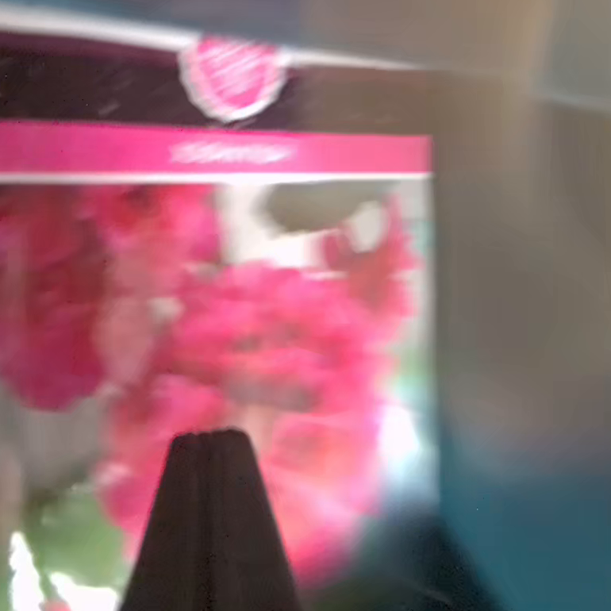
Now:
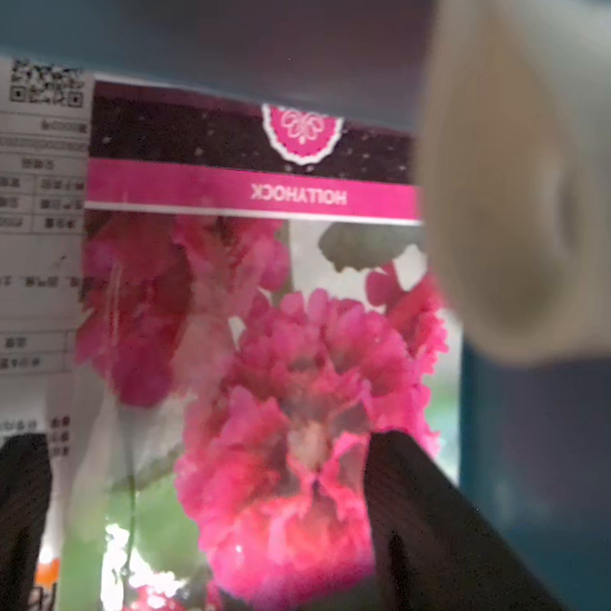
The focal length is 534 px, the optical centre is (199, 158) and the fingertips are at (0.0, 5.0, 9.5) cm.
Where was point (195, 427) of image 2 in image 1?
[118, 425]
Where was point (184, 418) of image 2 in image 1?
[104, 417]
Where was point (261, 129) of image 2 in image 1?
[182, 81]
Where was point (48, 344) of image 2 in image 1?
out of view
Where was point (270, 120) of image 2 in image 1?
[194, 69]
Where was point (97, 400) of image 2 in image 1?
out of view
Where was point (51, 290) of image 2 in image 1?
out of view
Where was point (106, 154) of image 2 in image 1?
out of view
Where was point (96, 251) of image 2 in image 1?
out of view
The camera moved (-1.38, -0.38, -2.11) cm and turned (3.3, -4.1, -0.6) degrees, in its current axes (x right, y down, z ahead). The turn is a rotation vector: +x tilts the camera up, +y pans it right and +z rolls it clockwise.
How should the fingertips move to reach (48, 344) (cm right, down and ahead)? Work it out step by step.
In image 1: out of view, so can't triangulate
Estimated depth ≈ 12.7 cm
Right of the camera ≈ -3.6 cm
Down from the camera ≈ 4.2 cm
From the fingertips = (right, down, depth) - fingertips = (-3.6, 4.2, 12.7) - (0.0, 5.0, 9.5) = (-3.6, -0.8, 3.2) cm
Between the fingers? no
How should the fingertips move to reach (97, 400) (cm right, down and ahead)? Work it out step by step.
In image 1: out of view, so can't triangulate
Estimated depth ≈ 12.8 cm
Right of the camera ≈ -2.4 cm
Down from the camera ≈ 5.4 cm
From the fingertips = (right, down, depth) - fingertips = (-2.4, 5.4, 12.8) - (0.0, 5.0, 9.5) = (-2.4, 0.4, 3.3) cm
Between the fingers? no
